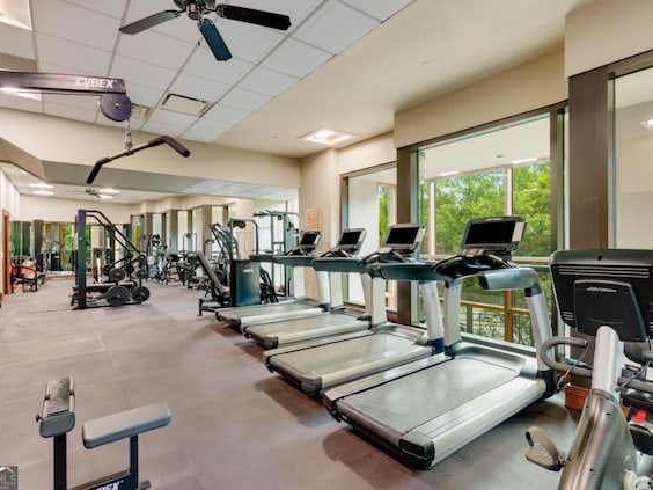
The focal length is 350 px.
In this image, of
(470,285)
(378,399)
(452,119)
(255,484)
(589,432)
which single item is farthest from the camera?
(470,285)

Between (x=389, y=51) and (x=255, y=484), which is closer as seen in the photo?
(x=255, y=484)

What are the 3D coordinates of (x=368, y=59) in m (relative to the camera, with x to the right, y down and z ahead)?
(0.47, -2.11, 3.98)

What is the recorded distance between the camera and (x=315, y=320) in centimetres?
550

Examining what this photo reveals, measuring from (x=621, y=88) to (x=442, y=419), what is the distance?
327cm

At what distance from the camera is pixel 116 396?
3.23 m

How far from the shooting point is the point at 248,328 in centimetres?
493

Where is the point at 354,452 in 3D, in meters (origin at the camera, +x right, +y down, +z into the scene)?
(0.19, 1.44, 2.43)

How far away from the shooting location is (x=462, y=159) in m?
6.68

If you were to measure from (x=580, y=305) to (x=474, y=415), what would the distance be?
133 cm

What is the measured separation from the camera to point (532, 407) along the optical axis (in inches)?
123

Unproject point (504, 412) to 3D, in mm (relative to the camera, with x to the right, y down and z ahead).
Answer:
(1308, 1239, 2615)

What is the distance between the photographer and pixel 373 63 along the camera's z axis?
4057 millimetres

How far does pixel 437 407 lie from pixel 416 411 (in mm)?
190

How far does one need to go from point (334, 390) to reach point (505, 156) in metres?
5.64

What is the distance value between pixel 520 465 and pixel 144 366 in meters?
3.81

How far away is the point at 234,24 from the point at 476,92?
3078 mm

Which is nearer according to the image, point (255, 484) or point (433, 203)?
point (255, 484)

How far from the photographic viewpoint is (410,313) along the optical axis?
5.52 metres

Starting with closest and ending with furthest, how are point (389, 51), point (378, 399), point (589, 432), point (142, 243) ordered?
1. point (589, 432)
2. point (378, 399)
3. point (389, 51)
4. point (142, 243)

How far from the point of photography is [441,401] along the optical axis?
271 cm

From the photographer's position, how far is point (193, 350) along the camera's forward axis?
15.2ft

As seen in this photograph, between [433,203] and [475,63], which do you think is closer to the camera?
[475,63]
